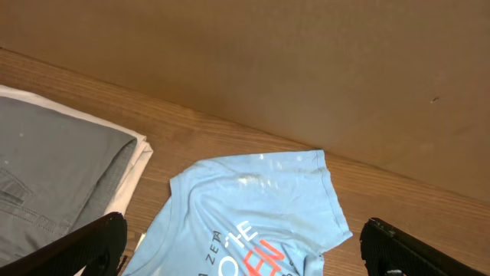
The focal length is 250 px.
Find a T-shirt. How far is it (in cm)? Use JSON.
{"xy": [249, 221], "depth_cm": 44.3}
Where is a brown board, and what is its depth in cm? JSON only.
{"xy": [354, 76], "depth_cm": 34.5}
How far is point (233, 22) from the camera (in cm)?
30.8
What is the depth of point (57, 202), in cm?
31.9
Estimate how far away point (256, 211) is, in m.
0.455
